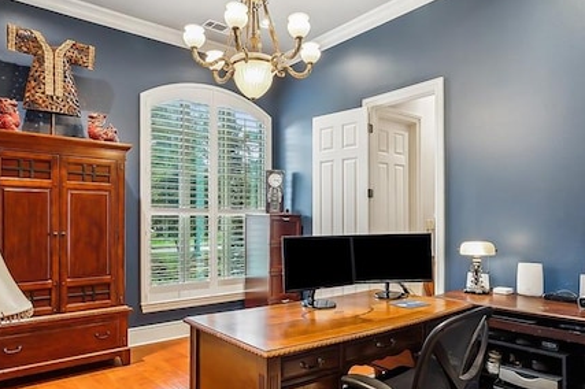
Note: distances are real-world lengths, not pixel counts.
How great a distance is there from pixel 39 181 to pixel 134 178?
3.40 ft

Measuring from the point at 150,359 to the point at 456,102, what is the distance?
143 inches

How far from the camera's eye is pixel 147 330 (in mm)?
4386

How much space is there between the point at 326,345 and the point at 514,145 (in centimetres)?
233

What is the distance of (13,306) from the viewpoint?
1226 mm

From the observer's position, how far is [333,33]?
4.69 meters

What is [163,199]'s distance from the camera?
456cm

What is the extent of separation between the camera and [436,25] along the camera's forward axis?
382 cm

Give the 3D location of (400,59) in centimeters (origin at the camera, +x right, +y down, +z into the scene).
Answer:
(103, -128, 411)

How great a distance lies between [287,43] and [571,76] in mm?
3039

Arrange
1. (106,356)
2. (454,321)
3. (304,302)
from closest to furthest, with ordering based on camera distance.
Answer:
(454,321)
(304,302)
(106,356)

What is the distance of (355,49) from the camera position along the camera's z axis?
4565 millimetres

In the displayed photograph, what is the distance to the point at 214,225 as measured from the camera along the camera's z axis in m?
4.93

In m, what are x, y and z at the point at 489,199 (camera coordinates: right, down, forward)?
(1.57, 0.04, 3.40)

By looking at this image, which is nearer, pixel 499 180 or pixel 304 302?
pixel 304 302

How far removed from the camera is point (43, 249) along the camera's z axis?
346 cm

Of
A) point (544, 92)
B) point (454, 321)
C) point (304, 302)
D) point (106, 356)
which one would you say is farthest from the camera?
point (106, 356)

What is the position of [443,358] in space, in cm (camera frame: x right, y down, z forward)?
(59, 65, 165)

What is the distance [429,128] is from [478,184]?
1.88m

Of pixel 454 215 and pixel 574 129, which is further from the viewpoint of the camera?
pixel 454 215

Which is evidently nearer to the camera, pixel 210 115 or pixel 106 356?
pixel 106 356

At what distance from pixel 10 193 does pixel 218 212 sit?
214cm

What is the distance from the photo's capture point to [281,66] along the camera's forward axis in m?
2.74
